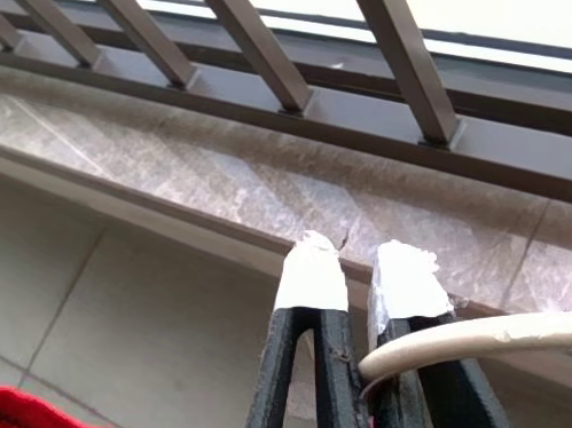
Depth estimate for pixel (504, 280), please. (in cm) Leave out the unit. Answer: 55.4
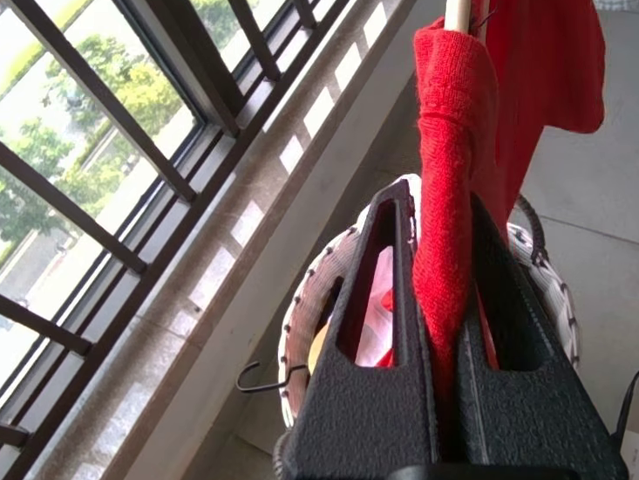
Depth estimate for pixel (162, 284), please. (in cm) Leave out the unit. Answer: 88.6
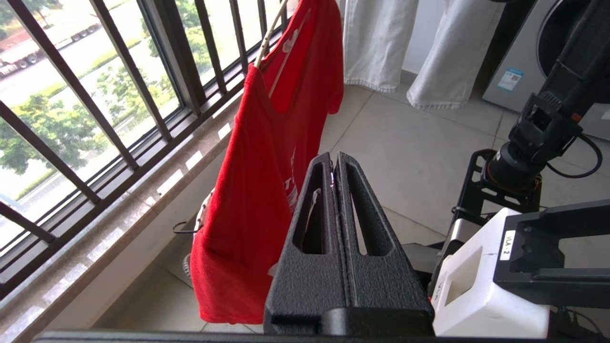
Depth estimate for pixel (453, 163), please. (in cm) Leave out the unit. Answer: 137.3
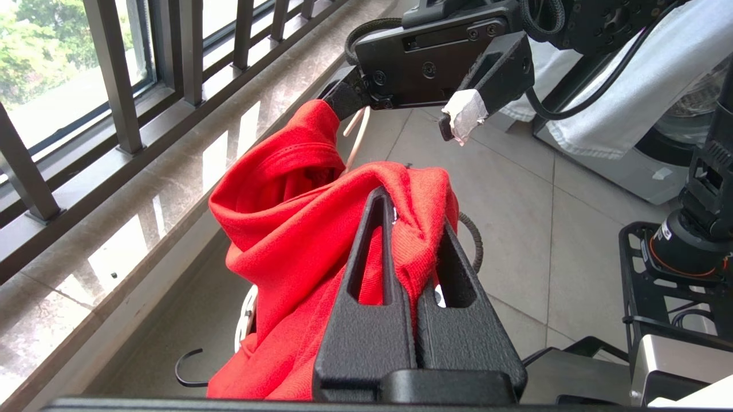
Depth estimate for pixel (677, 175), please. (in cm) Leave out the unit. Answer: 148.3
